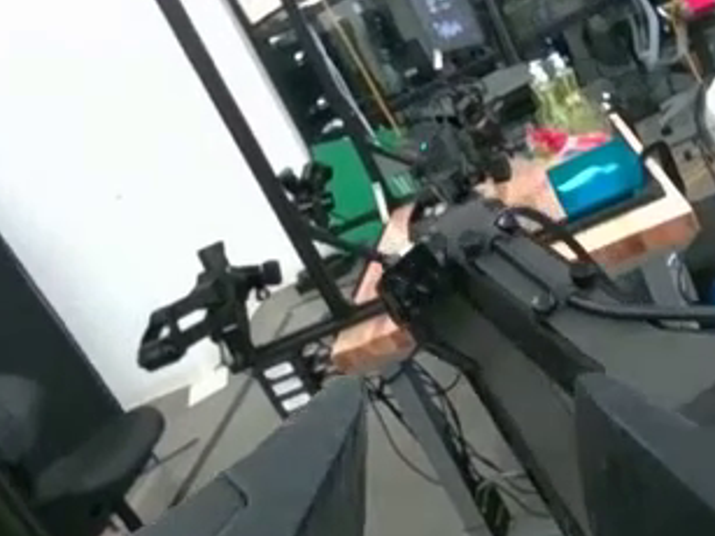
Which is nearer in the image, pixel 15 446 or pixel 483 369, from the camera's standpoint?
pixel 483 369

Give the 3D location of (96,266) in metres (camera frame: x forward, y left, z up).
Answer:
(3.705, 1.228, 0.003)

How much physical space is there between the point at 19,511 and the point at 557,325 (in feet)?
1.292

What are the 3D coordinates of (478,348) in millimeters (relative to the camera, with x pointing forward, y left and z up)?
(469, -76, -50)

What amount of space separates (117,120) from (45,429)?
1494 mm

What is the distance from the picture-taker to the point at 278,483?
0.072 meters

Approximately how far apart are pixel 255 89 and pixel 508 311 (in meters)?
4.262

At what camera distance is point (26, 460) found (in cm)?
253.6

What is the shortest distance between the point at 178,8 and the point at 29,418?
1.648m

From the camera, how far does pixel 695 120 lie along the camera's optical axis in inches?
133.68

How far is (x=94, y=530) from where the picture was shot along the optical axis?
96.60 inches

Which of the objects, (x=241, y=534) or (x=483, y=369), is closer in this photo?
(x=241, y=534)

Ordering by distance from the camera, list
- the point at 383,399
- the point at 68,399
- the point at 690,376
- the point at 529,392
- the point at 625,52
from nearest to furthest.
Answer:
the point at 690,376 → the point at 529,392 → the point at 383,399 → the point at 68,399 → the point at 625,52

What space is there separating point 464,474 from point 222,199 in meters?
2.295

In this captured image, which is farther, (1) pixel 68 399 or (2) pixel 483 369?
(1) pixel 68 399

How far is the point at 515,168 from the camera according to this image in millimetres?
2017

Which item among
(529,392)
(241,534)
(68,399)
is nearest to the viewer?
(241,534)

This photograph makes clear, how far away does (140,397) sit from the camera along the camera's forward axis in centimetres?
407.9

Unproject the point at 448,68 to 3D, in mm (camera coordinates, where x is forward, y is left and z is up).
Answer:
(3046, -370, 797)

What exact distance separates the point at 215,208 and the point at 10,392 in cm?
132.4

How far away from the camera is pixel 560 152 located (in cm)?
189.3

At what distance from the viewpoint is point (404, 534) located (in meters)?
2.250

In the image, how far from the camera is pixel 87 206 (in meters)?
3.655
